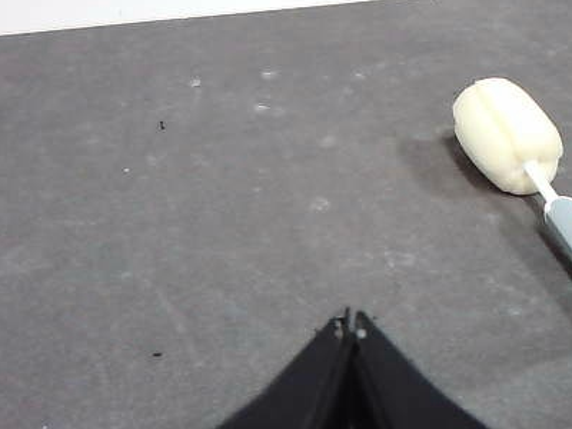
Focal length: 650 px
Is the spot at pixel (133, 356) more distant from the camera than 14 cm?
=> yes
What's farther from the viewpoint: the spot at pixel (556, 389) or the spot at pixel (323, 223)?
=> the spot at pixel (323, 223)
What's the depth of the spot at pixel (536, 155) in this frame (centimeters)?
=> 36.3 cm
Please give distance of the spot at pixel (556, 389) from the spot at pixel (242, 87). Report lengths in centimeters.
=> 37.4 cm
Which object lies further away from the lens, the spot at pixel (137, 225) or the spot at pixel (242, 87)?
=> the spot at pixel (242, 87)
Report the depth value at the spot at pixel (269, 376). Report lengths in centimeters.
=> 28.2 cm
